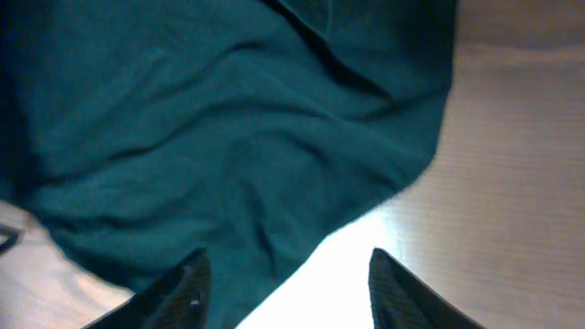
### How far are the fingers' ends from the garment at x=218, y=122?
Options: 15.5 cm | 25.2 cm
15.5 cm

